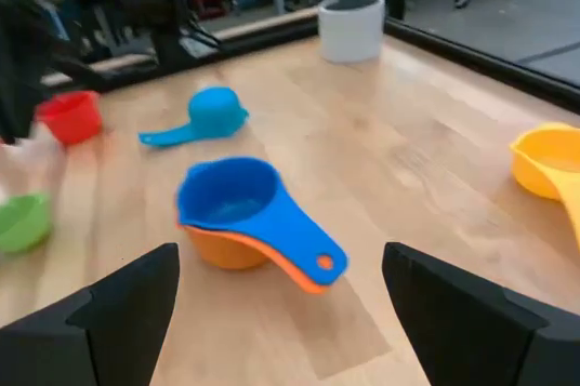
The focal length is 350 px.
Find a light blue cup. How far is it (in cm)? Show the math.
Position in the image: (219, 115)
Edges: (168, 146), (237, 97)
Size in pixels = √((237 - 168)² + (146 - 97)²) = 85 px
True size ≈ 10.2 cm
Distance = focal length × true size / size in pixels = 350 × 10.2 / 85 = 42.0 cm
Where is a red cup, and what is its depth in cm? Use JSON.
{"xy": [69, 114], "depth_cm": 45.1}
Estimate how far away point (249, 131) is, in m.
0.428
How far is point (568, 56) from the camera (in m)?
2.020
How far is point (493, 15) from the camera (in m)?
2.639
